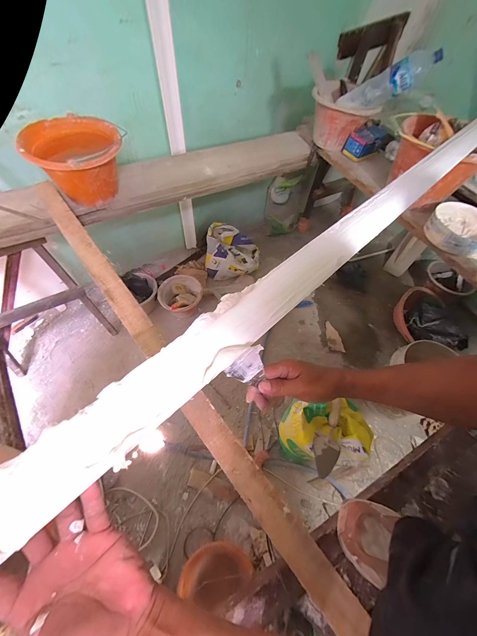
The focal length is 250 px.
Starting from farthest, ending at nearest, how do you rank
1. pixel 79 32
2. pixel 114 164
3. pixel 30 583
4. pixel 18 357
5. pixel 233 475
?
pixel 18 357 > pixel 79 32 > pixel 114 164 > pixel 233 475 > pixel 30 583

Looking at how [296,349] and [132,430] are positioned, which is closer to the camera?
[132,430]

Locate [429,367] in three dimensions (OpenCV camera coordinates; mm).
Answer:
(261, 67, 343)

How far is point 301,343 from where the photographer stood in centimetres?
147.4

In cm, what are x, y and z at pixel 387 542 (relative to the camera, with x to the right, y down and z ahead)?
(23.1, 34.9, 39.0)

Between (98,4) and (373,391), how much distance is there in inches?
54.76

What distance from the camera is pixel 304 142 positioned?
1.144 metres

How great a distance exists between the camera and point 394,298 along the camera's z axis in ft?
5.501

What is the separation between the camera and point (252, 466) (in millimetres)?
441

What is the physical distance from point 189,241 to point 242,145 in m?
0.721

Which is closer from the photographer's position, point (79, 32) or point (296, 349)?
point (79, 32)

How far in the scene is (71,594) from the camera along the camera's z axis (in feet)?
0.750

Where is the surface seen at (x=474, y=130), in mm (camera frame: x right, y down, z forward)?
(712, -565, 756)

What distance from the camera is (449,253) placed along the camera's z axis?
2.582 feet

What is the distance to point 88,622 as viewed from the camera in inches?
8.42

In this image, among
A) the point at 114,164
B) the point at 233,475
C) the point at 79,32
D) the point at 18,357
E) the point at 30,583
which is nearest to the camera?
the point at 30,583

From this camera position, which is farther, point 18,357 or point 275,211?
point 275,211

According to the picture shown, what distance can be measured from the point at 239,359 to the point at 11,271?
126.0 cm

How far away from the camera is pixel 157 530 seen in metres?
1.006

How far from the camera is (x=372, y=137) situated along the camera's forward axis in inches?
38.86

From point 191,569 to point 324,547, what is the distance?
2.336 ft

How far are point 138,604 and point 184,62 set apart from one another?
1731 millimetres

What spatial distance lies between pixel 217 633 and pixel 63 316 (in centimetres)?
161.0
